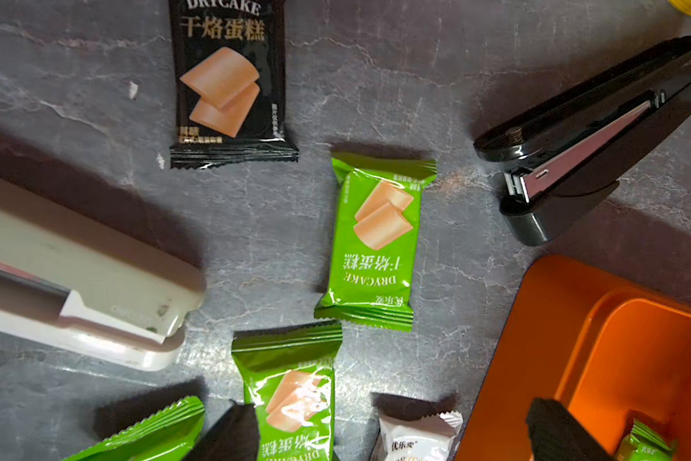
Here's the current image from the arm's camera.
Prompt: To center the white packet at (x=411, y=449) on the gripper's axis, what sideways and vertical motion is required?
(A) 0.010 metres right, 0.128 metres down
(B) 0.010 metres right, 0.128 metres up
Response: A

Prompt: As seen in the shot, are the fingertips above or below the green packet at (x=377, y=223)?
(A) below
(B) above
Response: A

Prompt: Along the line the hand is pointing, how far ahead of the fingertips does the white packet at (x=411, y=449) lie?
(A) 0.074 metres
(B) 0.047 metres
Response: A

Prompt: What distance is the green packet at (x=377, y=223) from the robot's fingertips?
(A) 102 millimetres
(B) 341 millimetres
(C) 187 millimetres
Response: A

